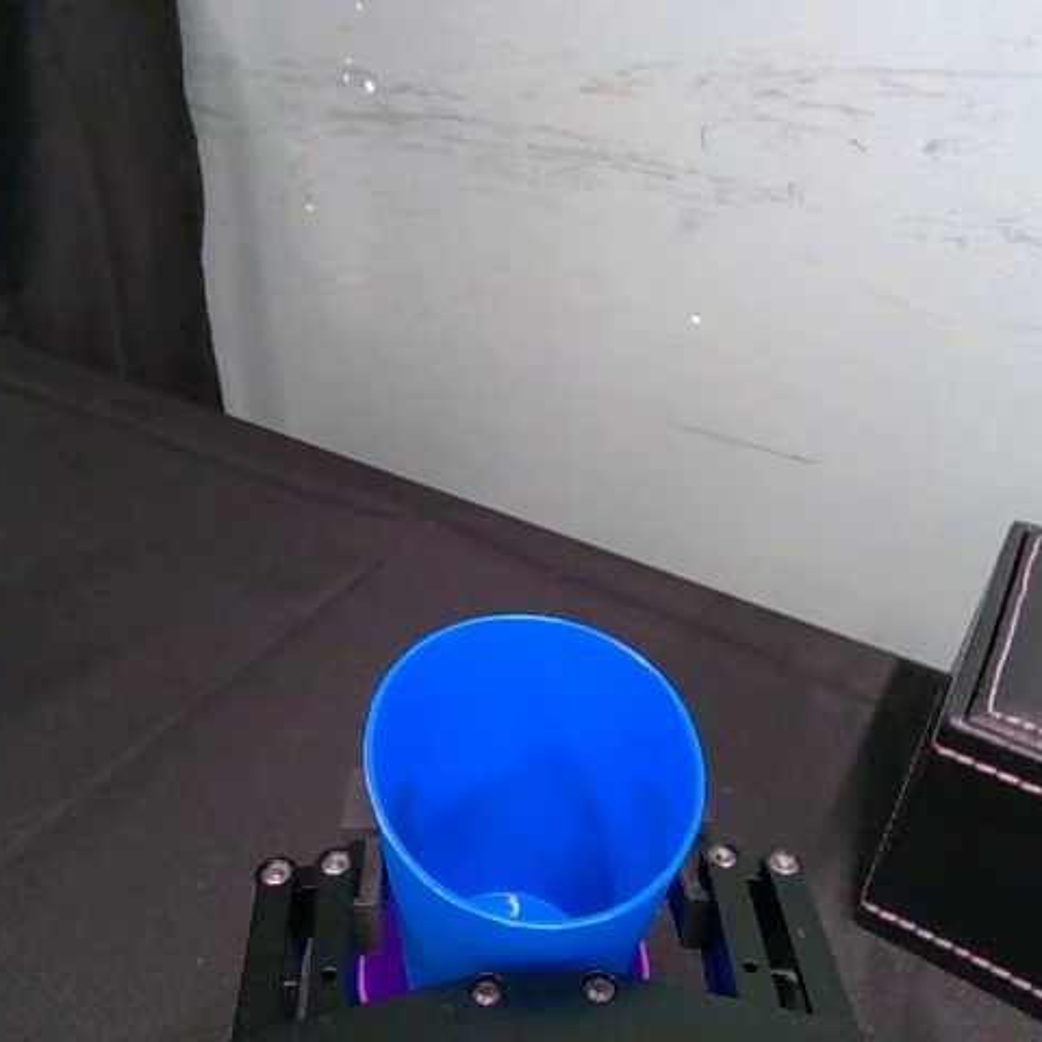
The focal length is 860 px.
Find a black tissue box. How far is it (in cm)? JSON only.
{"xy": [1010, 873], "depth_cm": 23.8}
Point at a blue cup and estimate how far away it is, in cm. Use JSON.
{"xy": [532, 758], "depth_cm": 18.2}
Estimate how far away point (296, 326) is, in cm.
90.2
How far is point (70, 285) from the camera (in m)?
0.822
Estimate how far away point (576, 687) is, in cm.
17.2
